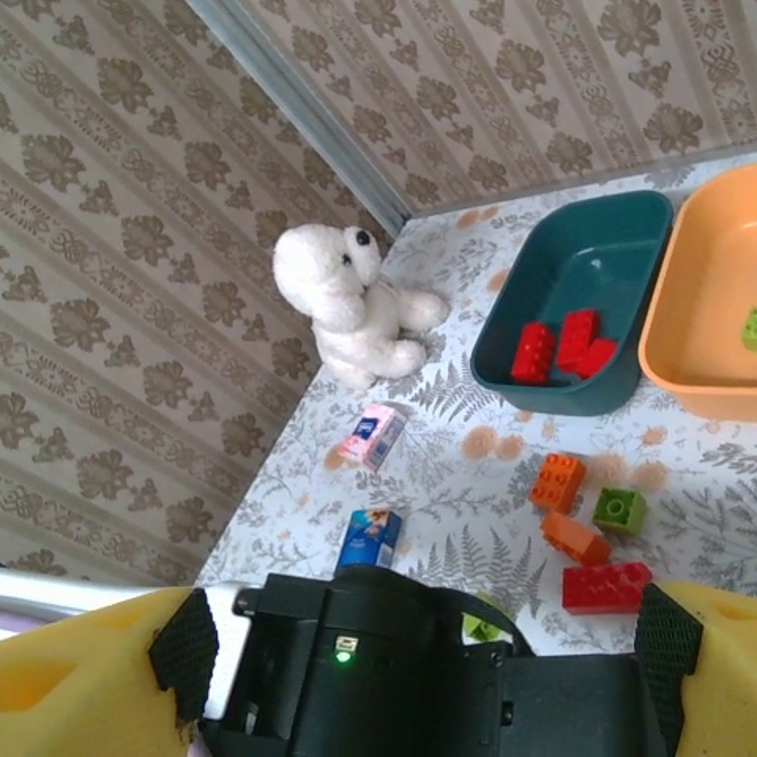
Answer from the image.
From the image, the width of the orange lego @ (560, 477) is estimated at 1.4 inches.
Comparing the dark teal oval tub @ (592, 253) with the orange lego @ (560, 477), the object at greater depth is the dark teal oval tub.
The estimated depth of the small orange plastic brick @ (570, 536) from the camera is 18.9 inches.
